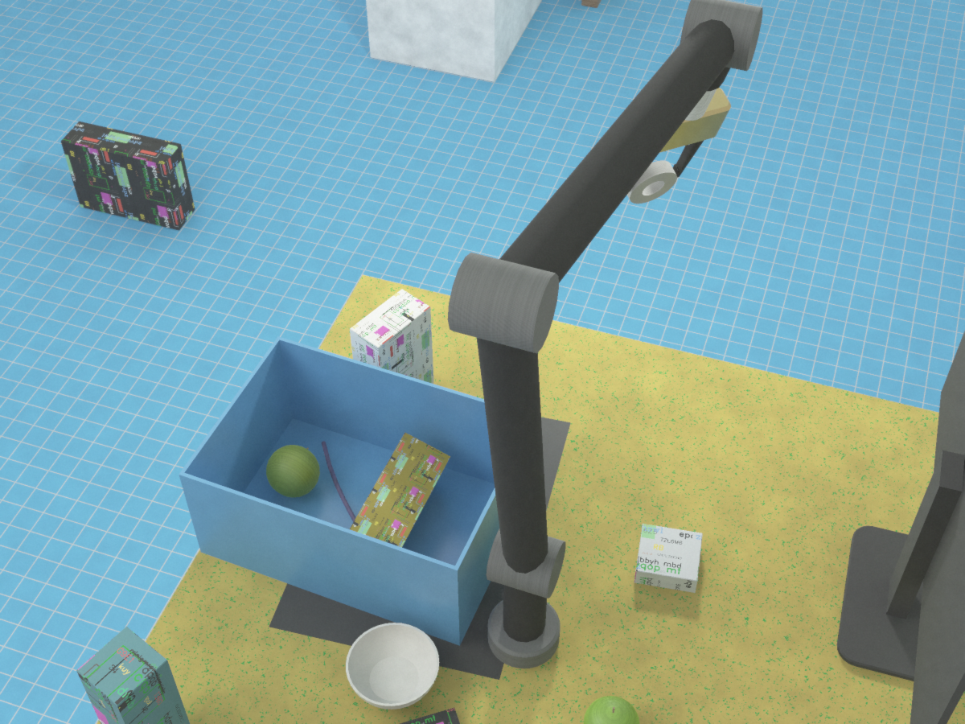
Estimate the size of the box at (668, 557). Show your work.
Physical size ≈ 8.0 cm
Endpoints: (638, 553), (699, 563)
Size in the image = √((699 − 638)² + (563 − 553)²) = 62 px
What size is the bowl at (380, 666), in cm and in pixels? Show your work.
Physical size ≈ 11.4 cm
Endpoints: (346, 666), (438, 666)
Size in the image = 438 − 346 = 92 px
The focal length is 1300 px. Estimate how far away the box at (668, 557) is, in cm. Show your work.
Distance = focal length × physical size ÷ size in the image = 1300 × 8.0 ÷ 62 = 167.7 cm
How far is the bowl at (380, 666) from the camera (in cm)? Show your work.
Distance = focal length × physical size ÷ size in the image = 1300 × 11.4 ÷ 92 = 161.1 cm
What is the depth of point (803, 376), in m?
3.045
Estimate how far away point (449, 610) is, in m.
1.601
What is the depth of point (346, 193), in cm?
350.7
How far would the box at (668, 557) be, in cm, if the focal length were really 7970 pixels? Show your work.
Distance = focal length × physical size ÷ size in the image = 7970 × 8.0 ÷ 62 = 1028.4 cm
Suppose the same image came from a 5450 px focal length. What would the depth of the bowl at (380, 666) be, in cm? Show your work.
Distance = focal length × physical size ÷ size in the image = 5450 × 11.4 ÷ 92 = 675.3 cm
